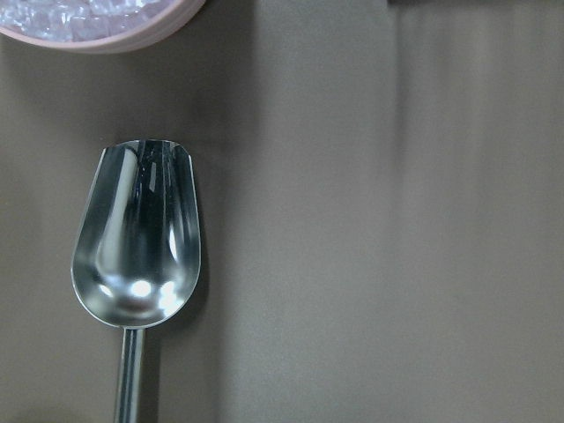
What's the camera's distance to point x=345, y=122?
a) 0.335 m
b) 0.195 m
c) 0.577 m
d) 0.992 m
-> a
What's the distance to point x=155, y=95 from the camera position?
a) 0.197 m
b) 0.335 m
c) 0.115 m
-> b
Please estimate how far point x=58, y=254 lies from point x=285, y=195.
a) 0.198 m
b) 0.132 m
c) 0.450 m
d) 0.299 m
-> a
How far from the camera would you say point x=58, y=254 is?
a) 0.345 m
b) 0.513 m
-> a
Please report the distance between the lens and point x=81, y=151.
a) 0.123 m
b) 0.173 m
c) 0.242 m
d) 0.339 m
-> d
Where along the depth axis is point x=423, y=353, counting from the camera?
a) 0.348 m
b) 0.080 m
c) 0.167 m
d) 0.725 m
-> a
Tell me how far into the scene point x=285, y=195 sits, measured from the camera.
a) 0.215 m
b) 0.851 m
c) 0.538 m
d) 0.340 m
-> d
